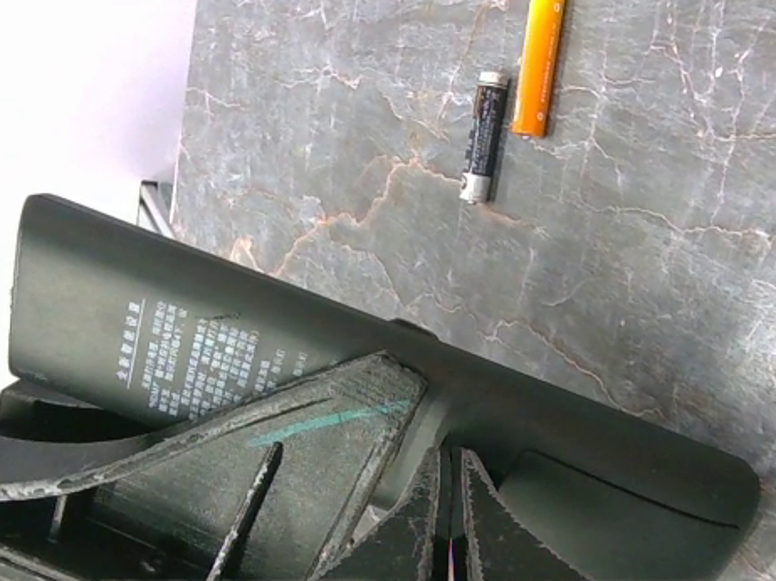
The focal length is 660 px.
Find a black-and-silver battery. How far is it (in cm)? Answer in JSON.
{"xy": [489, 104], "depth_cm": 21.6}
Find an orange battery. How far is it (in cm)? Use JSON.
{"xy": [541, 15], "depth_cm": 19.4}
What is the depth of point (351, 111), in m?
0.296
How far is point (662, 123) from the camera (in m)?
0.176
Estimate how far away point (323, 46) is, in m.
0.312
